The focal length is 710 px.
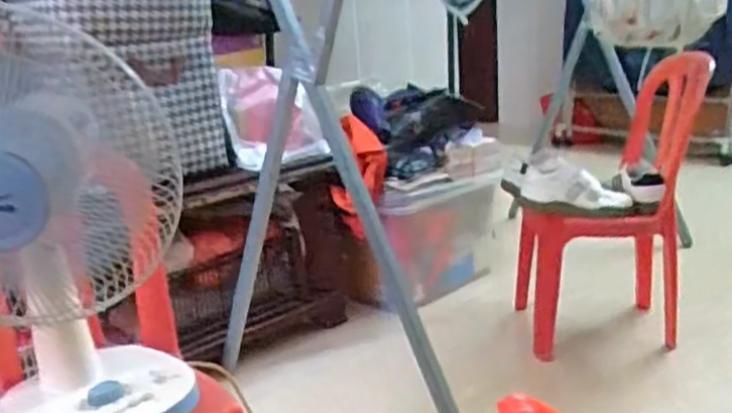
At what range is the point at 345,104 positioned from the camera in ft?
7.899

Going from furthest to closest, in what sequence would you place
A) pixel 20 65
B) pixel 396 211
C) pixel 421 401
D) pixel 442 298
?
pixel 442 298, pixel 396 211, pixel 421 401, pixel 20 65

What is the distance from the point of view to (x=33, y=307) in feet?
2.791

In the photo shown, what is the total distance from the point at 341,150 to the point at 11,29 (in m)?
0.669

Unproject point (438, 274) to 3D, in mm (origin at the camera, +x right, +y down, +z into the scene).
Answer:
(190, 178, 1876)

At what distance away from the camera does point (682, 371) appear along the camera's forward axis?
4.747 feet

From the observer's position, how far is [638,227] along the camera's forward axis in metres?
1.498

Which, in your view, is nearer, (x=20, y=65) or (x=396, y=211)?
(x=20, y=65)

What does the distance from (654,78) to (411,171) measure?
622mm

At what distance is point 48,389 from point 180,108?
0.744 metres

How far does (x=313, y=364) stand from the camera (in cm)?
162.2

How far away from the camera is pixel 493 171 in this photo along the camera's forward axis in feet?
6.103

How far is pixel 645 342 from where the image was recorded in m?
1.603

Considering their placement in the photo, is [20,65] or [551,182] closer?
[20,65]

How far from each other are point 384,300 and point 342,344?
19.4 cm

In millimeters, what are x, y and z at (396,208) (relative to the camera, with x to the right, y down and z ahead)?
(73, 5, 1695)

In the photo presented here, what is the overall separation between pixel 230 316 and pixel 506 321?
2.268 feet

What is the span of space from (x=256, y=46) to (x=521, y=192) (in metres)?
0.701

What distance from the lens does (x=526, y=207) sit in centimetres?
156.8

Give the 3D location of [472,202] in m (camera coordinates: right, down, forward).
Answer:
(0.279, -0.011, 1.868)

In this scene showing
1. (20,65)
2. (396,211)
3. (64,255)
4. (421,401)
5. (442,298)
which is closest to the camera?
(64,255)

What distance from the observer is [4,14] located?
134.3 centimetres

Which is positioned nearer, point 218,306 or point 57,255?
point 57,255
